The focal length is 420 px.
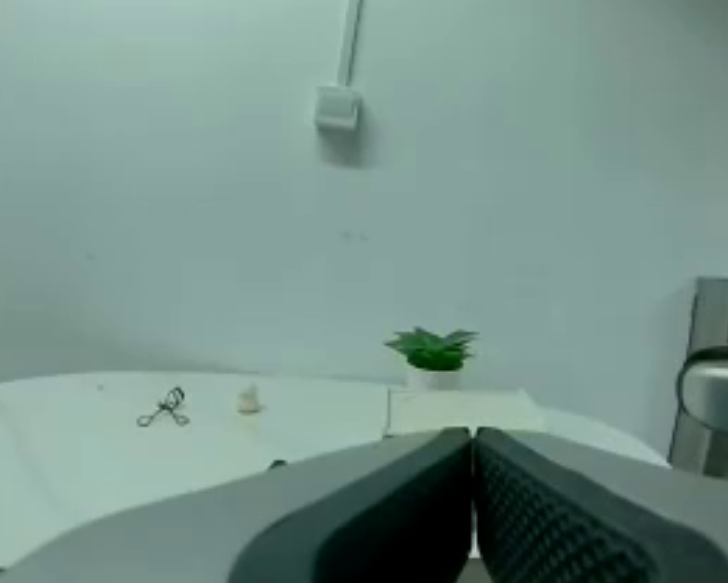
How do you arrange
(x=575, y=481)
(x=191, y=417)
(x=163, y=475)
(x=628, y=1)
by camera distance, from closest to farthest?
(x=575, y=481) → (x=163, y=475) → (x=191, y=417) → (x=628, y=1)

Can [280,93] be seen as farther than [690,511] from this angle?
Yes

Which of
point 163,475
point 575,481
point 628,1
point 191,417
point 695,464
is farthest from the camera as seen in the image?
point 695,464

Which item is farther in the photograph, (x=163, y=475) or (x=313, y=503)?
(x=163, y=475)

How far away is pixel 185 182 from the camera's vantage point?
3.031ft

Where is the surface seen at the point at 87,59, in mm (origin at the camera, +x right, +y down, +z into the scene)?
(-692, -516, 875)

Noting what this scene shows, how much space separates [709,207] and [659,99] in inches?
14.42

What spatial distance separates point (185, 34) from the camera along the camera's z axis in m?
0.870

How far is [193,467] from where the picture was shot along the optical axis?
62.5cm

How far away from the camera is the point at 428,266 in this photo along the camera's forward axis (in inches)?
37.77

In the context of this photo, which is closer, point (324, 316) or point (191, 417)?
point (191, 417)

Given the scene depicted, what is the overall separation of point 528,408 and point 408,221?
48.2 centimetres

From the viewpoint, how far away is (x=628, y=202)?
942 mm

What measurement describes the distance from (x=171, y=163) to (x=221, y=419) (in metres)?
0.557

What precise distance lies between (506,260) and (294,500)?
948 millimetres

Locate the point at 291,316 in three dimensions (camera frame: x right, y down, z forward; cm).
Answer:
(-16.2, 5.7, 97.2)

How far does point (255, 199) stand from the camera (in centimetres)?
93.1

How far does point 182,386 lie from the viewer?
2.895 ft

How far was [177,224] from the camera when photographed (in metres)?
0.938

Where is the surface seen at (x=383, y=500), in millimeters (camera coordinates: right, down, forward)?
(3, 42, 84)

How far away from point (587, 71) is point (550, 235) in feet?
1.501

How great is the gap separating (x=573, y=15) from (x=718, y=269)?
2.870ft

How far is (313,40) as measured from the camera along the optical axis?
875 millimetres
